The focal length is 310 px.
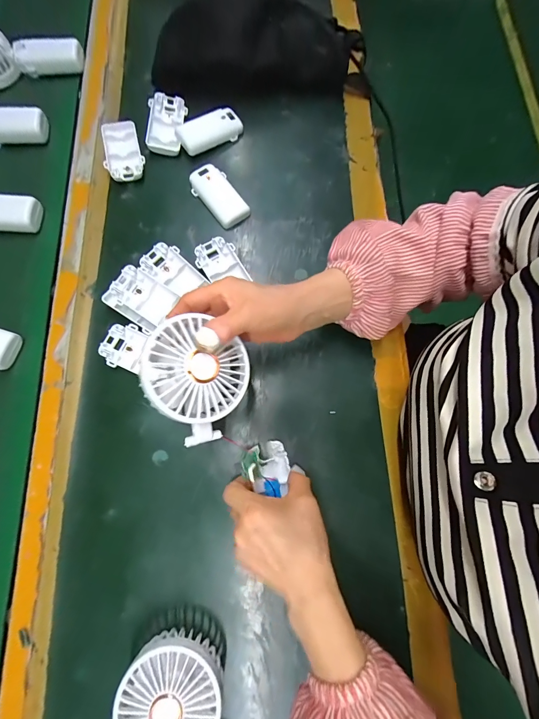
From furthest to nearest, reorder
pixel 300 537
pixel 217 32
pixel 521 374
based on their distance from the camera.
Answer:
pixel 217 32, pixel 300 537, pixel 521 374

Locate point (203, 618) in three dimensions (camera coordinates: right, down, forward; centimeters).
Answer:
(-6.6, 26.0, 30.9)

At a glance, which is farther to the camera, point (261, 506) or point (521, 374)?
point (261, 506)

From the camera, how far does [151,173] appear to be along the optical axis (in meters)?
0.43

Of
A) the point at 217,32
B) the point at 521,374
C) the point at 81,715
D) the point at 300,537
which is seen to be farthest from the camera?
the point at 217,32

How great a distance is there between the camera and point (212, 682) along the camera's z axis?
26.1cm

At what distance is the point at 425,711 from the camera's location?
204mm

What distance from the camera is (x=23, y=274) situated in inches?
17.39

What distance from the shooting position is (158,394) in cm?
22.3

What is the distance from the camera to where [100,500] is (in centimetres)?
32.4

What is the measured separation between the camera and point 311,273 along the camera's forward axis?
1.315 feet

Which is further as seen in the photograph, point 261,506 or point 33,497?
point 33,497

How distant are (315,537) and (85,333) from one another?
336 mm

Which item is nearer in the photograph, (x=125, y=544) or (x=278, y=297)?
(x=278, y=297)

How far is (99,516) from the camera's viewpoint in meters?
0.32

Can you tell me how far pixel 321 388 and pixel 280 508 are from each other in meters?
0.15

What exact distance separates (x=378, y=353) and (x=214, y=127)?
393 mm

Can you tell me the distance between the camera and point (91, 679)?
0.952ft

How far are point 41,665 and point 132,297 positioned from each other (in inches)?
14.91

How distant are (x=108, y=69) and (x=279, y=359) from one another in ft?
1.72

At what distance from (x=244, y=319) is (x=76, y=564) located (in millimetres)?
299

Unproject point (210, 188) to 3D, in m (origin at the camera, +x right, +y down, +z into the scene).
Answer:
(-0.080, -0.233, 0.416)

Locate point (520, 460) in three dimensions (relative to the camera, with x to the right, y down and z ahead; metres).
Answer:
(0.158, 0.063, 0.193)
